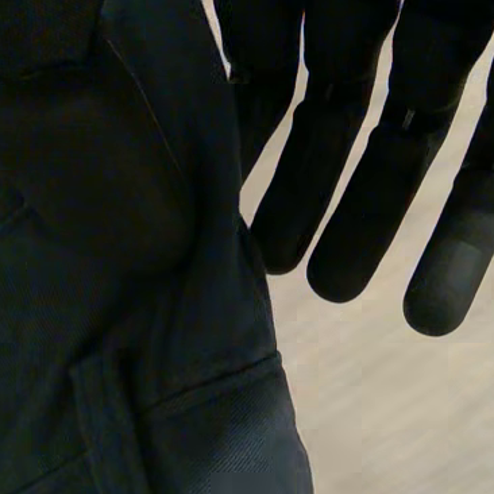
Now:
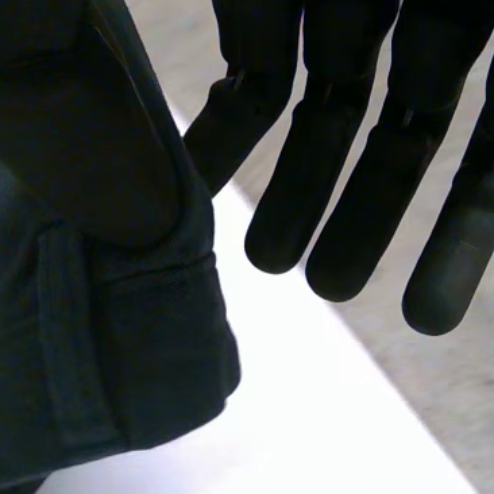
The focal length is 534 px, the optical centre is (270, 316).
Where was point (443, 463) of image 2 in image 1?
out of view
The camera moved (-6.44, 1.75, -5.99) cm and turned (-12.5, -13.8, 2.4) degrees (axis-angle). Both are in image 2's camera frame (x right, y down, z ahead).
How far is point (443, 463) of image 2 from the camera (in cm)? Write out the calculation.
In image 1: out of view, so can't triangulate
Depth by eye ~ 67.8 cm
